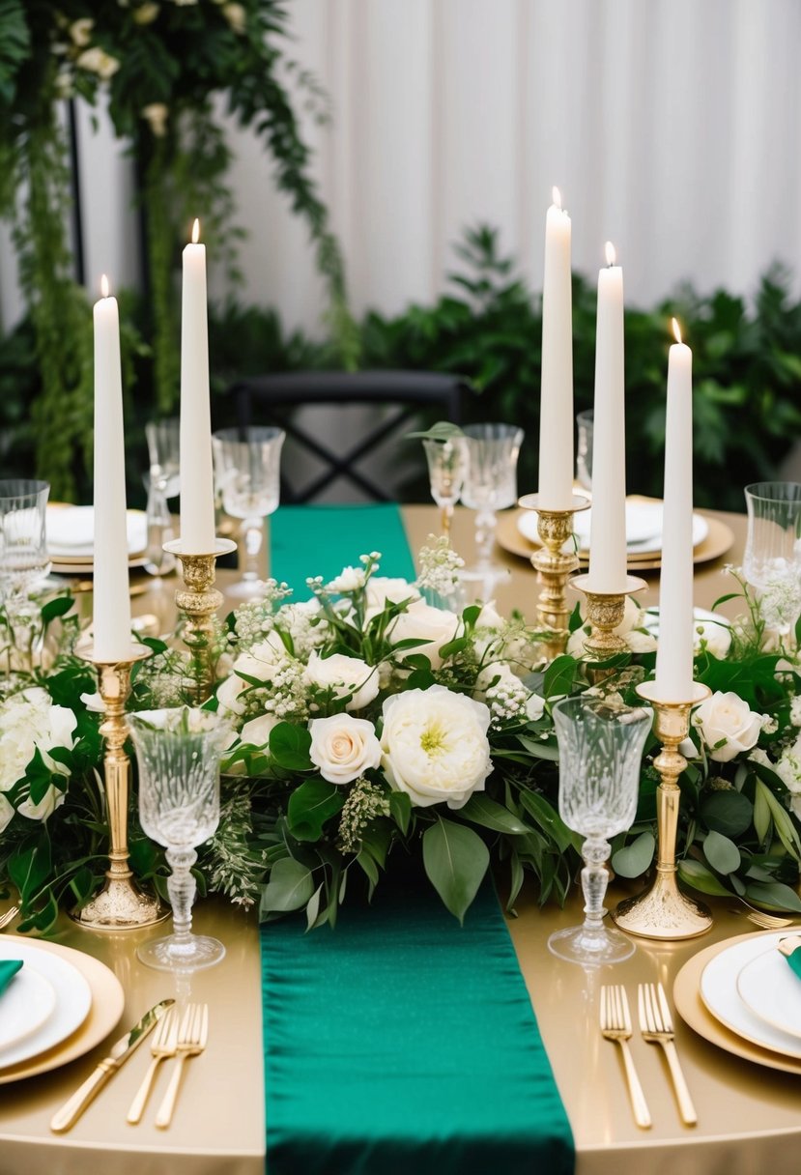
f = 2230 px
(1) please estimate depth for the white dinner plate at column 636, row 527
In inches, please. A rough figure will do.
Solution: 112
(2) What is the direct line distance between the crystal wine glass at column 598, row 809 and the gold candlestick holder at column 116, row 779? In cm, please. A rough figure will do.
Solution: 42
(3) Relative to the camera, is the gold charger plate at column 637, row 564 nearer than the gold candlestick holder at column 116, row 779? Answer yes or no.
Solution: No
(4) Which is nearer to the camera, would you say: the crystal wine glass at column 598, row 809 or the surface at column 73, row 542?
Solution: crystal wine glass at column 598, row 809
